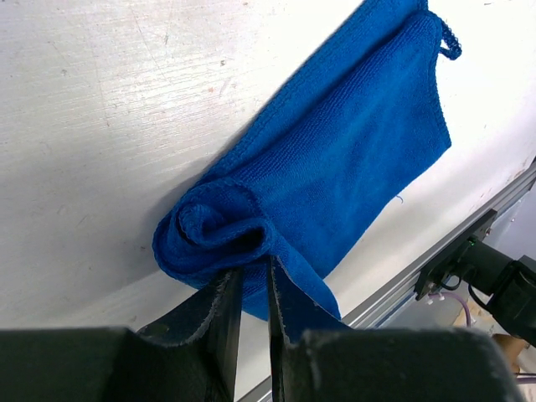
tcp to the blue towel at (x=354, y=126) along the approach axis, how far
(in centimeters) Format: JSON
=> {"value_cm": 6.1}
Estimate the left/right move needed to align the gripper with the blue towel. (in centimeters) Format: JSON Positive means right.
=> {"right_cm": 5.0}
